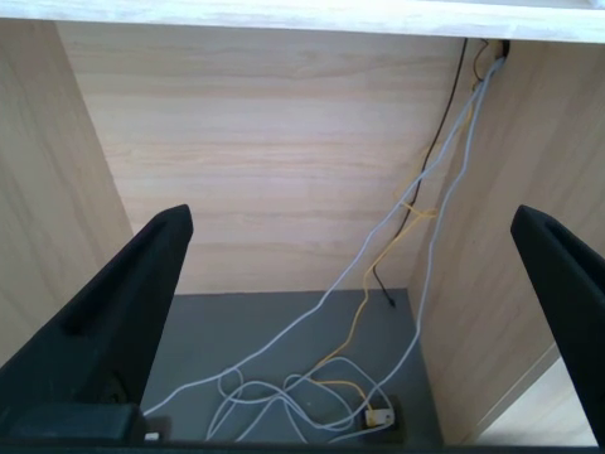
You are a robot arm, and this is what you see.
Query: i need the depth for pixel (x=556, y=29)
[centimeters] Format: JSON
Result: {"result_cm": 22.8}
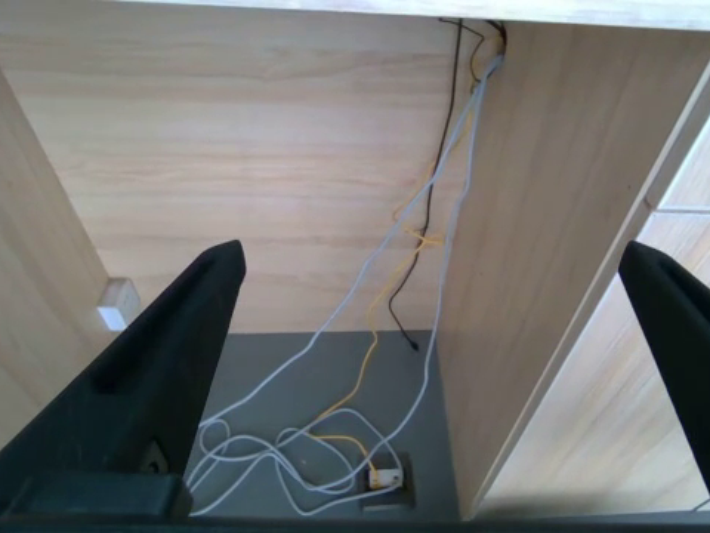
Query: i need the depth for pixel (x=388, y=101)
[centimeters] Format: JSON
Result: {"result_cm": 83.5}
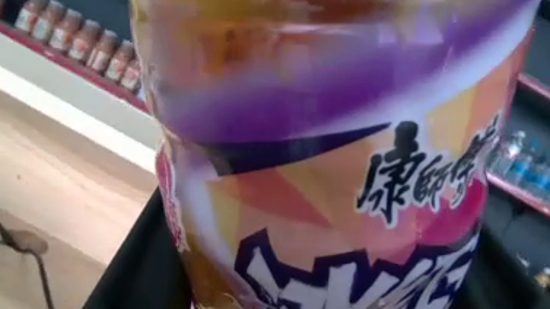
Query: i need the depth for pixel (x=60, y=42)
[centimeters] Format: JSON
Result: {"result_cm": 169.2}
